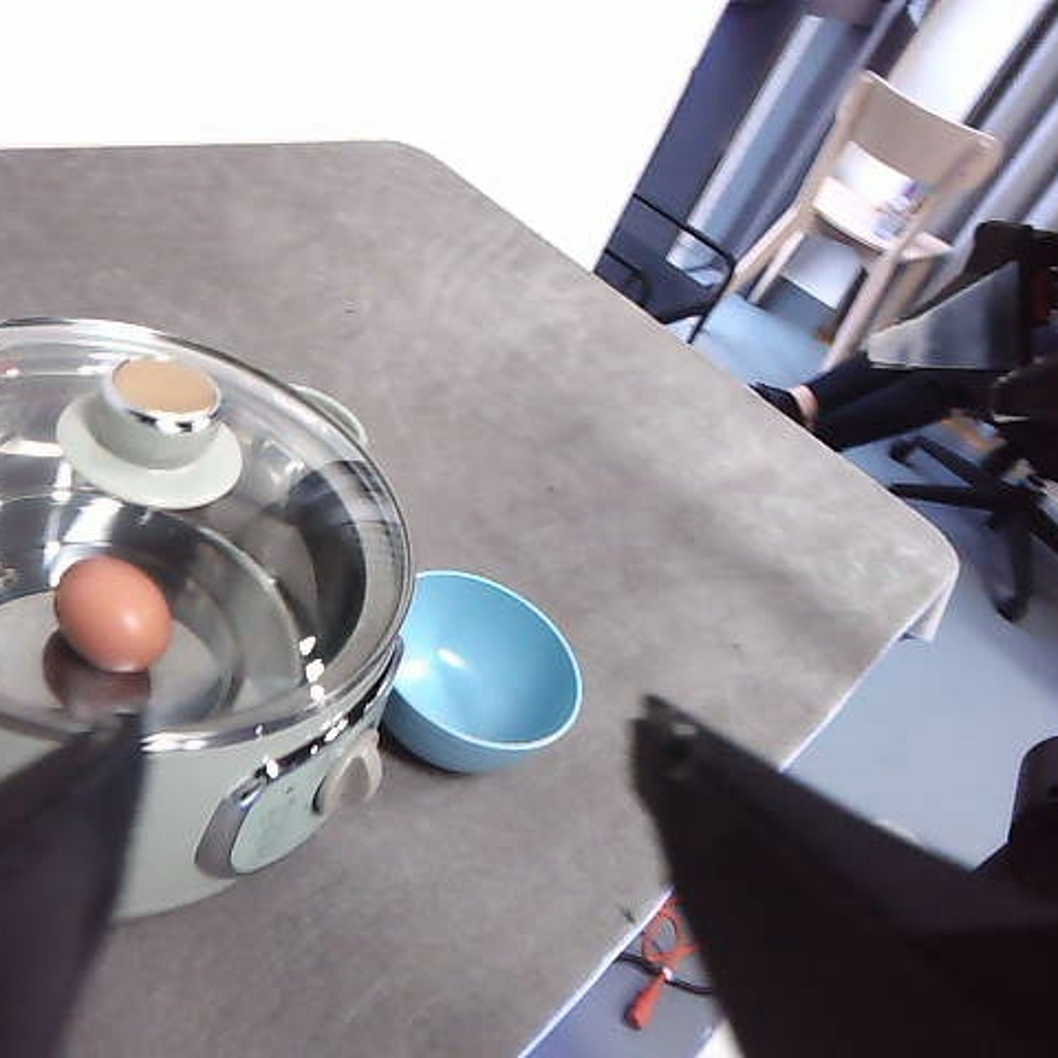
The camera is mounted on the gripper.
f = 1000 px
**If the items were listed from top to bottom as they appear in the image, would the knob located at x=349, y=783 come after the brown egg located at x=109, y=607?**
yes

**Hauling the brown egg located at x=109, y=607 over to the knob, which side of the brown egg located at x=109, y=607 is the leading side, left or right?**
right

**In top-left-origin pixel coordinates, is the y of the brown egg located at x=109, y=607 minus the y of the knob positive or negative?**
negative

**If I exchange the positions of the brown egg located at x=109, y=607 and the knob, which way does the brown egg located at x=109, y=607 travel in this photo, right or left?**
right

